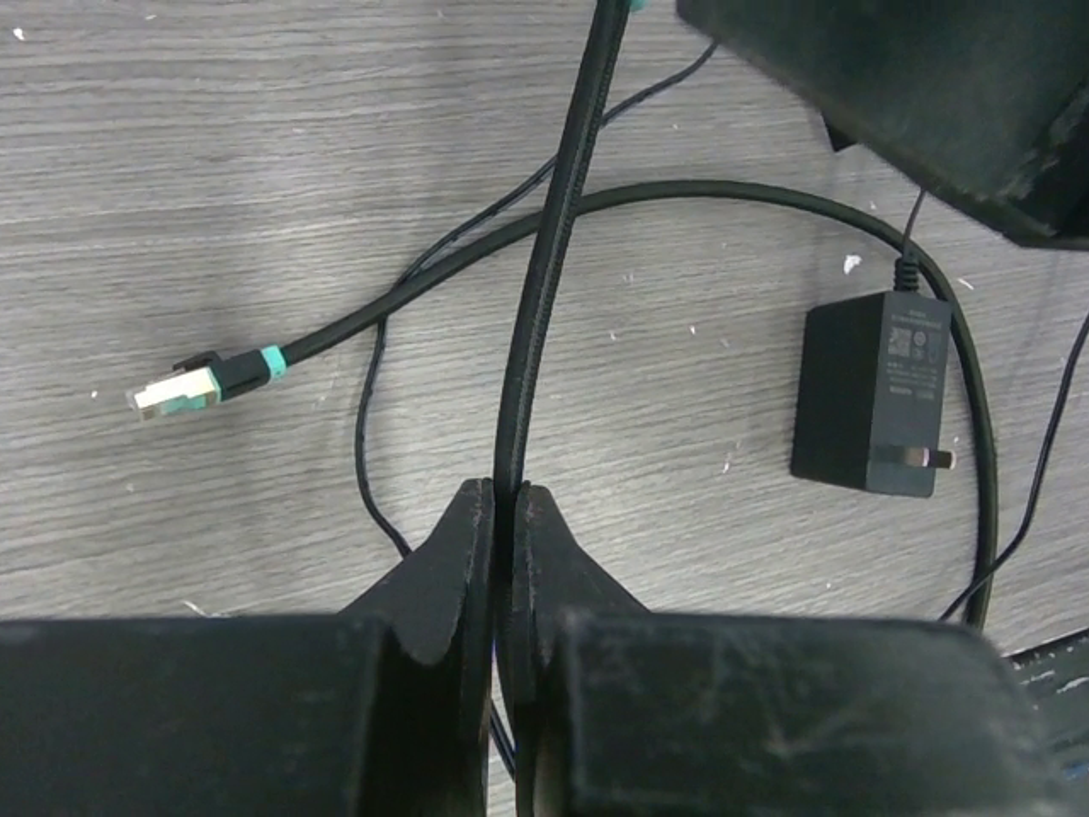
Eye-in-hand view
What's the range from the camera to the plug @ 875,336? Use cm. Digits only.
26.4
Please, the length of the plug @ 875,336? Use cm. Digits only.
7.1
